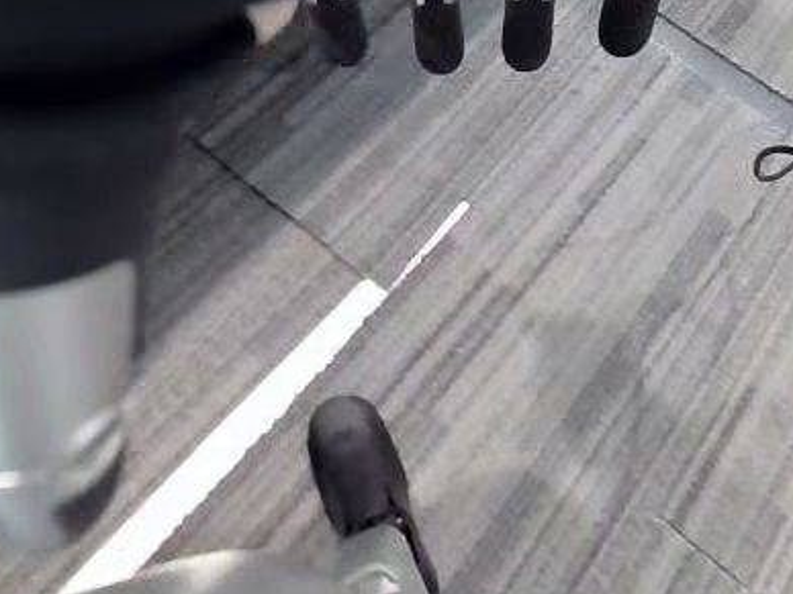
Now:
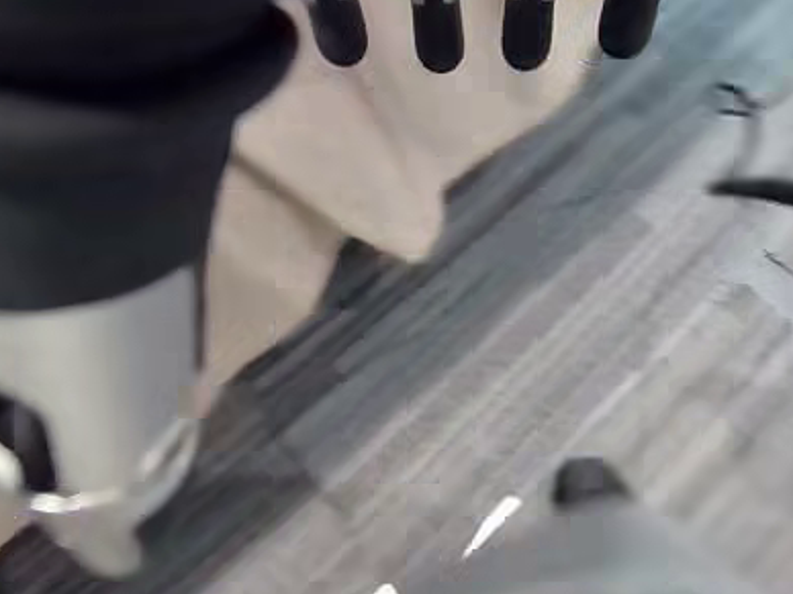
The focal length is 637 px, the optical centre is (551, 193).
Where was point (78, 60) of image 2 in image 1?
out of view
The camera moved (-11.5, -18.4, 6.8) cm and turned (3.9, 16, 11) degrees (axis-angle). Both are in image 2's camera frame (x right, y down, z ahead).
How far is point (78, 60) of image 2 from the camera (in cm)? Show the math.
Match in image 1: out of view, so can't triangulate
Depth ≈ 70.0 cm
